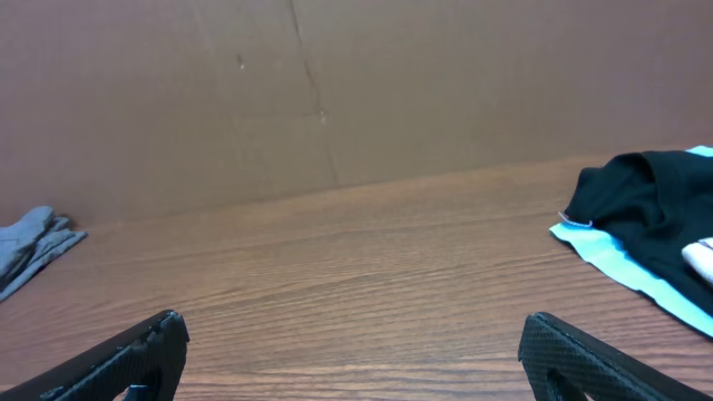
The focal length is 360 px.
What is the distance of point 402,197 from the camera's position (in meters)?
0.565

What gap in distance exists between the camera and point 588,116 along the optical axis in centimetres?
55.5

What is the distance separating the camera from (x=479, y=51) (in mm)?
524

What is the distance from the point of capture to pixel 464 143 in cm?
58.9

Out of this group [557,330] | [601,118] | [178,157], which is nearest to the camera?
[557,330]

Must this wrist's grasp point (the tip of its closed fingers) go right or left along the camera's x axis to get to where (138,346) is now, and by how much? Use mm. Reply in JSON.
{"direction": "left", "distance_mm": 45}

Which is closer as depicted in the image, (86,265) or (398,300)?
(398,300)

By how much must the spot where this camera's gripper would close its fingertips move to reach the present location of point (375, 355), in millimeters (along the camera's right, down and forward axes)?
(20, 101, 217)

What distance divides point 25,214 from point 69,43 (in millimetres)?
391

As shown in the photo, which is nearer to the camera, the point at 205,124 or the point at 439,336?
the point at 439,336

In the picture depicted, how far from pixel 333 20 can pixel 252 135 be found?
22.5cm

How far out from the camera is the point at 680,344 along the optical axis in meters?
0.265

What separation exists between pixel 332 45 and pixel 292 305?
1.226ft

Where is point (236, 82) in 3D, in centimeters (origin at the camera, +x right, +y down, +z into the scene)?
(-18.4, -18.3, 56.9)

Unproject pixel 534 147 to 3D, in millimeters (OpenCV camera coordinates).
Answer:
(294, -83, 584)

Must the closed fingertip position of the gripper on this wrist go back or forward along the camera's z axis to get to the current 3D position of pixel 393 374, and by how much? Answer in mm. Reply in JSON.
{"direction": "forward", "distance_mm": 196}

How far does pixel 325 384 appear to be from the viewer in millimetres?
295

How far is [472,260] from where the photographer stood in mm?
399

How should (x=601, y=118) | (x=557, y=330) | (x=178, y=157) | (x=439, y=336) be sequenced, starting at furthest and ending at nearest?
1. (x=178, y=157)
2. (x=601, y=118)
3. (x=439, y=336)
4. (x=557, y=330)

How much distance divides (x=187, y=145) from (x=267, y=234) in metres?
0.230

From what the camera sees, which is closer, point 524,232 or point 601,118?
point 524,232

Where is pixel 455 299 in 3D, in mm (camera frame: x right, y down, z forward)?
(99, 98, 352)

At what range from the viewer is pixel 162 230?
2.097 ft

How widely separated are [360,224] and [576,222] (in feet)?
0.874

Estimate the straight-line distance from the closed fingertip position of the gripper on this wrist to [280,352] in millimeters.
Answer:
272

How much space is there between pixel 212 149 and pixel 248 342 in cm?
38.1

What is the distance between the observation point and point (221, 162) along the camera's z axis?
63.7cm
